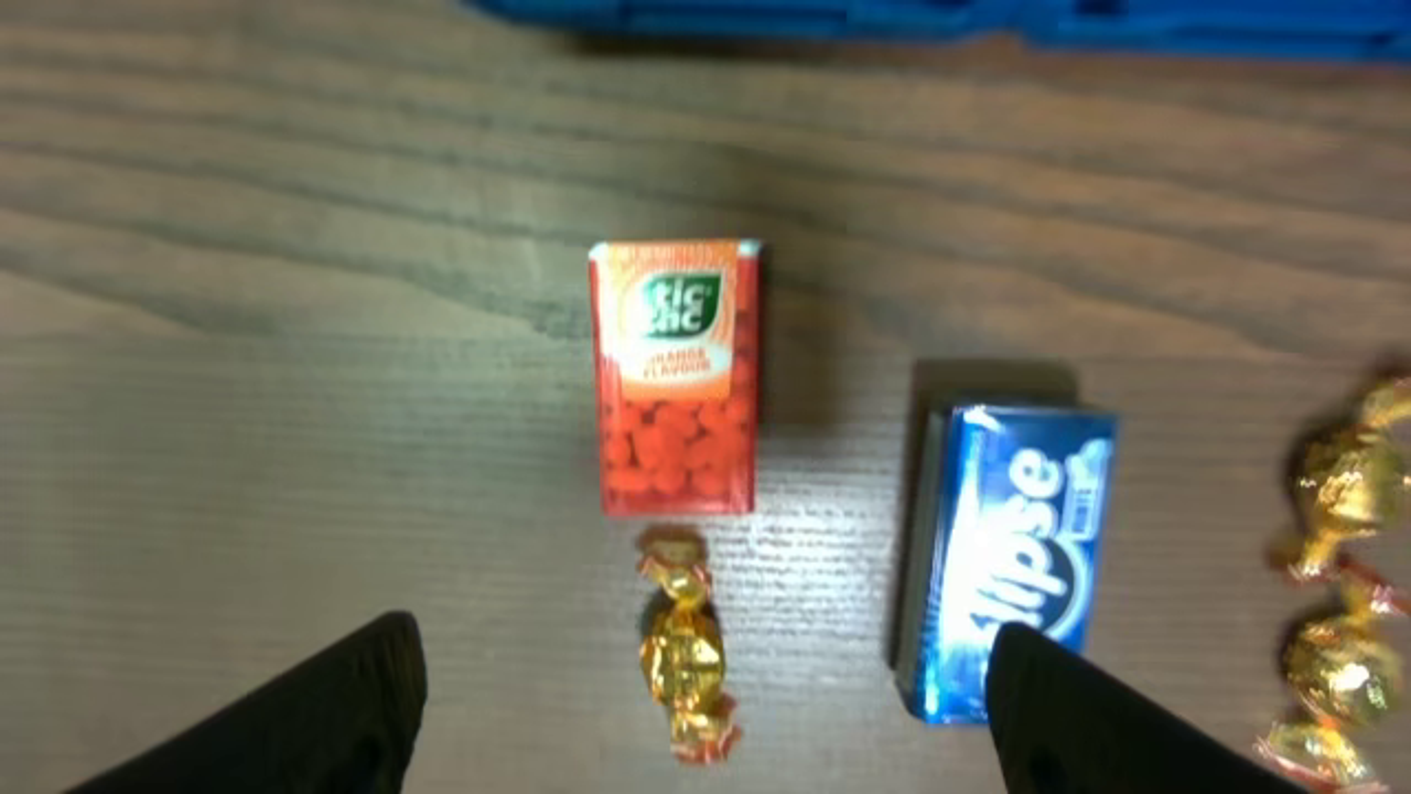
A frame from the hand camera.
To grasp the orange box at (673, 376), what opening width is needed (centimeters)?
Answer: Around 3.7 centimeters across.
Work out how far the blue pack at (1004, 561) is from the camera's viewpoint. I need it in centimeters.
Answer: Looks like 15.8 centimeters.
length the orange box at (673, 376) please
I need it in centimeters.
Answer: Best guess, 6.3 centimeters.
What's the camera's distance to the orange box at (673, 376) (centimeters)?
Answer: I'd estimate 16.1 centimeters.
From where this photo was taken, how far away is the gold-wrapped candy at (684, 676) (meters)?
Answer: 0.178 meters, roughly.
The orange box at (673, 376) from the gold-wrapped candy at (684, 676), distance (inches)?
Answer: 3.0 inches or so.
